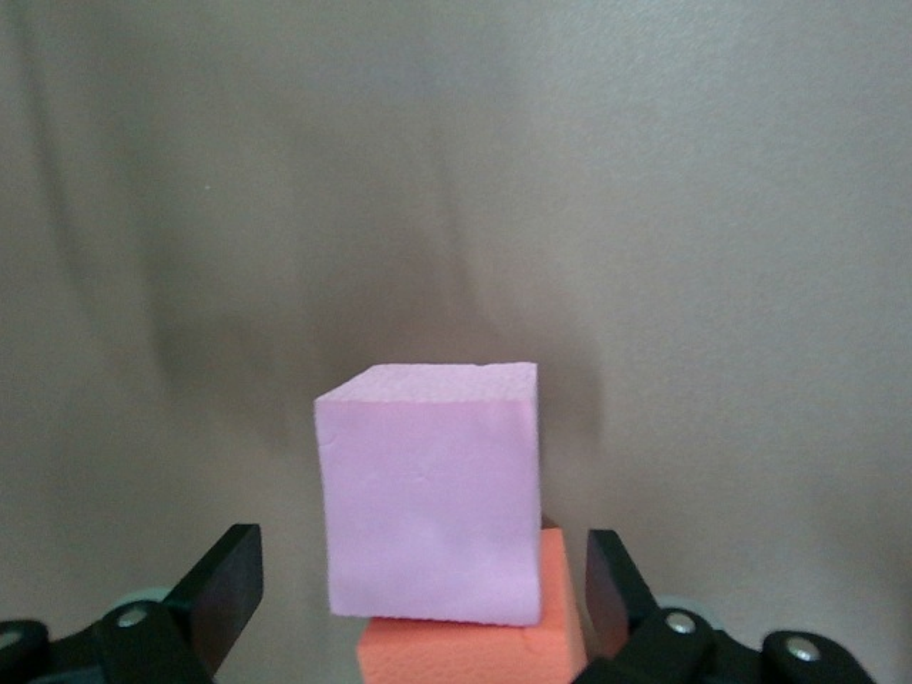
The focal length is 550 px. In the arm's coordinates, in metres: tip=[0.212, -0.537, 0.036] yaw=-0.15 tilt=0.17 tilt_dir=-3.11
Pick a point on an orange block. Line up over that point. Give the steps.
Orange block: at (401, 651)
Where the gripper would land: (425, 556)
Gap right in the picture ≈ -0.003 m
Gap up in the picture ≈ -0.019 m
Picture right, in the arm's axes = (cos(yaw), sin(yaw)) = (cos(-0.15), sin(-0.15)) = (0.989, -0.149)
Picture up, in the arm's axes = (-sin(yaw), cos(yaw)) = (0.149, 0.989)
Move = gap right * picture right + gap up * picture up = -0.003 * (0.989, -0.149) + (-0.019) * (0.149, 0.989) = (-0.006, -0.018) m
Target = tip + move = (0.212, -0.537) + (-0.006, -0.018) = (0.206, -0.555) m
Distance to move = sqrt((-0.006)^2 + (-0.018)^2) = 0.019 m
Lined up to begin with (within 0.02 m)? 0.019 < 0.02, so yes
